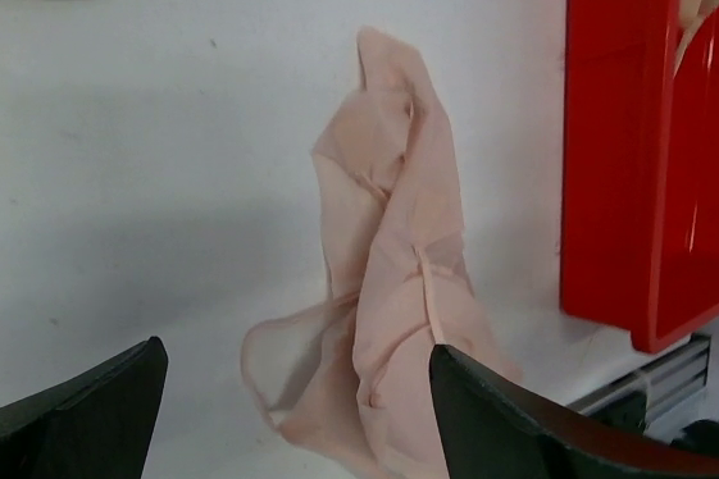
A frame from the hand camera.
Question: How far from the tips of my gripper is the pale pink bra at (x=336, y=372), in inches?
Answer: 5.9 inches

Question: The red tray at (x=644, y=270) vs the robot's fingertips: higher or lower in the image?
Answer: higher

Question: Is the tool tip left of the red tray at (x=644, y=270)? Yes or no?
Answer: yes

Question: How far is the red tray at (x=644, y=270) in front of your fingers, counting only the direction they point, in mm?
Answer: 158 millimetres

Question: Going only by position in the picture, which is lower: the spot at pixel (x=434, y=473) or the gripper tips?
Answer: the spot at pixel (x=434, y=473)

